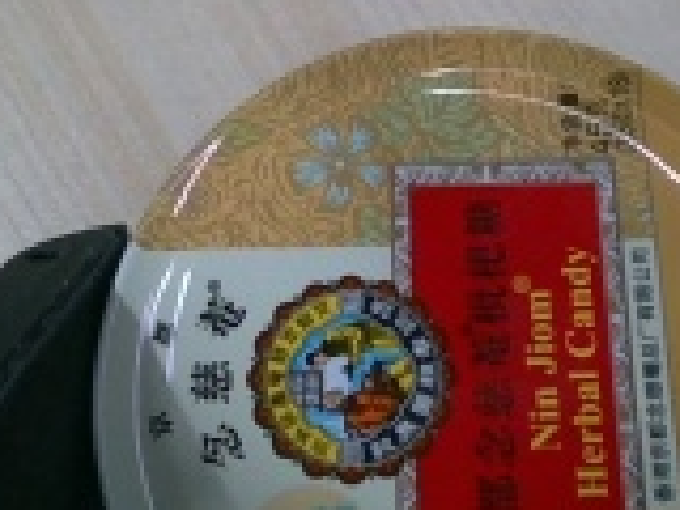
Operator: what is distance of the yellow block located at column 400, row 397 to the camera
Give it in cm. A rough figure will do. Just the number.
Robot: not in the image
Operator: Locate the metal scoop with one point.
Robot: can't see any metal scoop
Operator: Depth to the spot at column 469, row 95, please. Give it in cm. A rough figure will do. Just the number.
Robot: 8
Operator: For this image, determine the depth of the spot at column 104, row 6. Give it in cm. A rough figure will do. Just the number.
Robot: 14
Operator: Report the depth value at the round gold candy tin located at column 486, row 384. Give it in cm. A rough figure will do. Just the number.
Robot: 7
